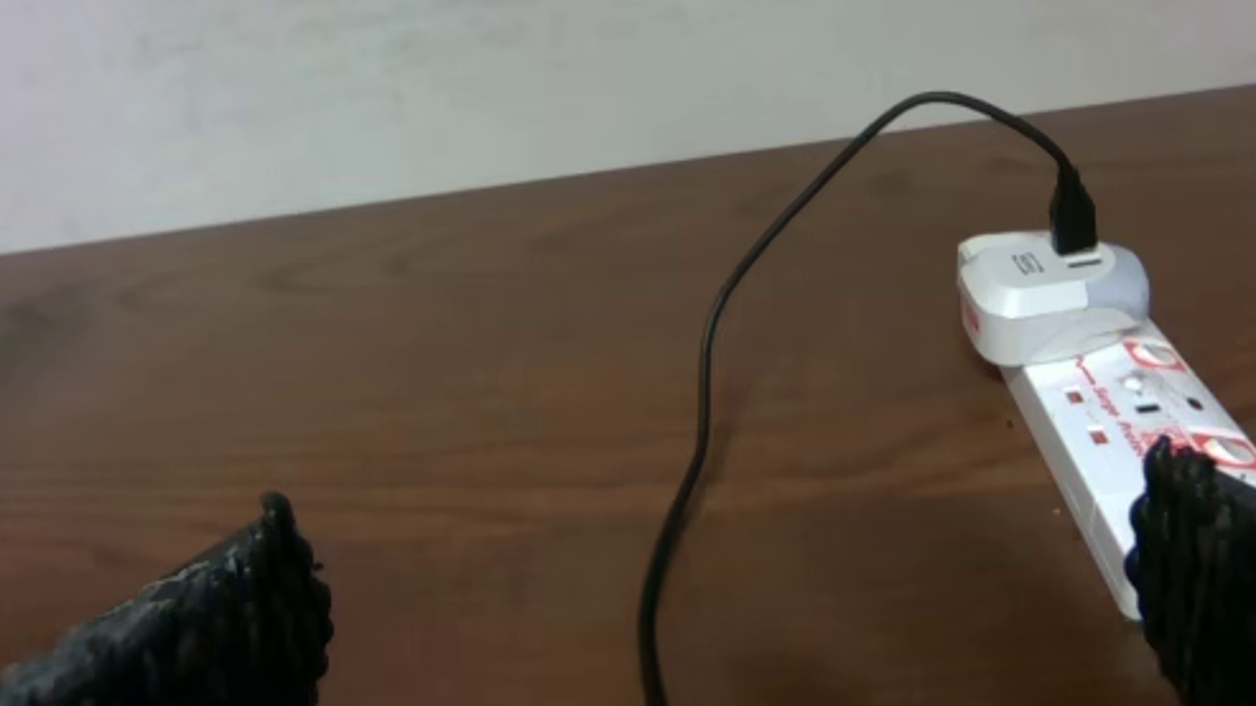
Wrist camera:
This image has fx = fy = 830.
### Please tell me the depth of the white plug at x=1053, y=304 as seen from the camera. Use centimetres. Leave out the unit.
32.0

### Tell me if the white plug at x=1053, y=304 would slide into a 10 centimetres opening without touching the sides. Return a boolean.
true

